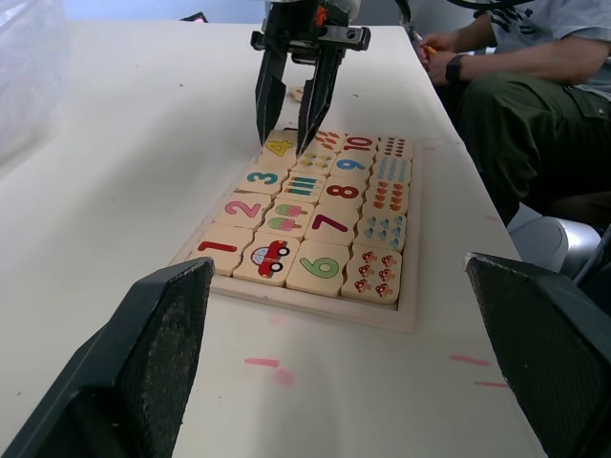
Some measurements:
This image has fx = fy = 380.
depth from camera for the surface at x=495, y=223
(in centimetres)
23.9 centimetres
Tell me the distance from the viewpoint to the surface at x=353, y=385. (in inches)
6.1 inches
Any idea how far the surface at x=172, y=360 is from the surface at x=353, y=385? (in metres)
0.102 metres
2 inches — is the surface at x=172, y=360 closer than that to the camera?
Nope
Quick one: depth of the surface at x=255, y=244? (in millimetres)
215 millimetres
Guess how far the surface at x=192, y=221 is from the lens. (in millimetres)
238 millimetres
